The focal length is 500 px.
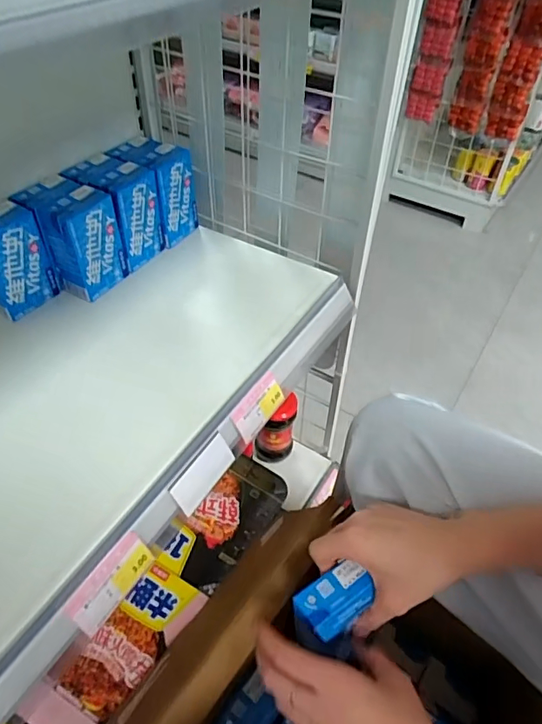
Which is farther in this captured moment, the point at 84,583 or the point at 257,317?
the point at 257,317

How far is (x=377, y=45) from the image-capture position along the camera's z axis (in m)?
0.461

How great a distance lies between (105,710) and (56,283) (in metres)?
0.437

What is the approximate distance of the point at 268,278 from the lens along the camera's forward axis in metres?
0.627

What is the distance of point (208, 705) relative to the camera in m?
0.404

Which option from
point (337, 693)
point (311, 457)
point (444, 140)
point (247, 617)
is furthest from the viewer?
point (444, 140)

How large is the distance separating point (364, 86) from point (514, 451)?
386 mm

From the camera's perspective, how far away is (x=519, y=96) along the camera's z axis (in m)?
1.319

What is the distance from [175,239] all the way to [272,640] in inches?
18.79

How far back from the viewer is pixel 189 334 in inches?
22.40

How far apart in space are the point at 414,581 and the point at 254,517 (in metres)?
0.280

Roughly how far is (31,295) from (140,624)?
0.369 meters

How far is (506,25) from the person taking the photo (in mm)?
1239

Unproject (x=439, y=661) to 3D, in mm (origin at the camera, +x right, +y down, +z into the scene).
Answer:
(192, 340, 567)

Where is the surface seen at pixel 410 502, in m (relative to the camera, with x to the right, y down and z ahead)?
(0.117, 0.117, 0.415)

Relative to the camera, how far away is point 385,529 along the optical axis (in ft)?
1.234

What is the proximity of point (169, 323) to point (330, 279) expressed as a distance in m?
0.200

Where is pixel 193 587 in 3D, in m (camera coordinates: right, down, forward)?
(-0.084, 0.246, 0.544)

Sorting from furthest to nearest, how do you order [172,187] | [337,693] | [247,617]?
[172,187] > [247,617] > [337,693]

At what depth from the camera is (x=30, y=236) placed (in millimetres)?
516

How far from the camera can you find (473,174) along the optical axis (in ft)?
5.017

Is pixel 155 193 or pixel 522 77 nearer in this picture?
pixel 155 193

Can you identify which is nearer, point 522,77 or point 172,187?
point 172,187
